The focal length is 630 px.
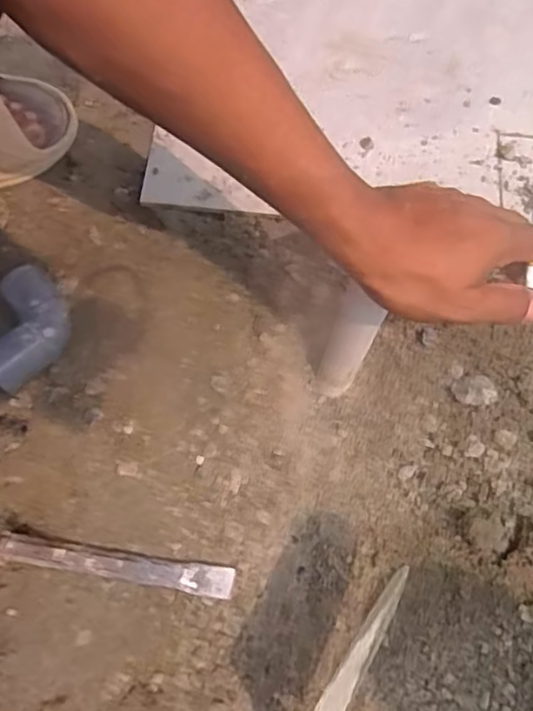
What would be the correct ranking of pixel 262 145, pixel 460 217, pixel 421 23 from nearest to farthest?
pixel 262 145 < pixel 460 217 < pixel 421 23

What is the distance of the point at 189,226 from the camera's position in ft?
1.81

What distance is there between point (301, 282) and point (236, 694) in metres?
0.32

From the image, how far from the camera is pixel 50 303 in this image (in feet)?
1.70

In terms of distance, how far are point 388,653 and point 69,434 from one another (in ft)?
0.95

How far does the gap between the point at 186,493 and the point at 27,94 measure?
402mm

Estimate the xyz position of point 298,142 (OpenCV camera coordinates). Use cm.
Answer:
(1.6, -10.5, 29.7)

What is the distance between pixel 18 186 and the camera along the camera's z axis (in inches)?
23.51

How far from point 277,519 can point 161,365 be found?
15.7 cm

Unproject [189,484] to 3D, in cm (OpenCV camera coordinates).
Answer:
(-6.0, 9.7, 52.1)

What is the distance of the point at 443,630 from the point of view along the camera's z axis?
19.06 inches

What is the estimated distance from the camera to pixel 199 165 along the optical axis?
1.790 ft

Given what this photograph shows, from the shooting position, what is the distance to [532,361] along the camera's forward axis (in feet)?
1.70

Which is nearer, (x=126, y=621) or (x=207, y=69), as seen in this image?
(x=207, y=69)

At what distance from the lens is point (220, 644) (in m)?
0.50

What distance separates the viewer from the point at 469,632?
47.4cm

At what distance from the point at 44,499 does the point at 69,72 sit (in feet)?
1.40

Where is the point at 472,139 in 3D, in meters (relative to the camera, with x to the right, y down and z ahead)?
(0.192, -0.202, 0.560)

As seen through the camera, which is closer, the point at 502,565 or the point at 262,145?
the point at 262,145

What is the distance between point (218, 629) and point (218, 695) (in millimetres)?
41

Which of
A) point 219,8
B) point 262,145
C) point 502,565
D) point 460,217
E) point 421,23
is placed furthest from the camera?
point 421,23

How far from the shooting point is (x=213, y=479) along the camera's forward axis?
527 millimetres
